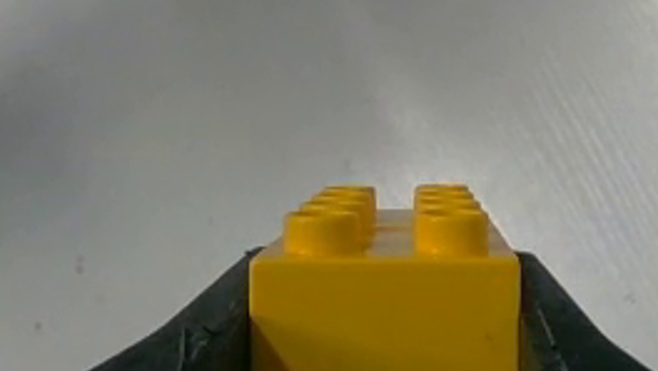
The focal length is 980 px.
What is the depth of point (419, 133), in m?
0.429
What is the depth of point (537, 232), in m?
0.398
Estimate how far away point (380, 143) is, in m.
0.437
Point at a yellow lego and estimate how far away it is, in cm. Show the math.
Pixel: (385, 312)
Endpoints: (250, 303), (517, 300)
Size in the image = √((517 − 250)² + (303 − 300)²) = 267 px
Real size ≈ 3.2 cm
Distance from the camera = focal length × real size / size in the image = 980 × 3.2 / 267 = 11.7 cm
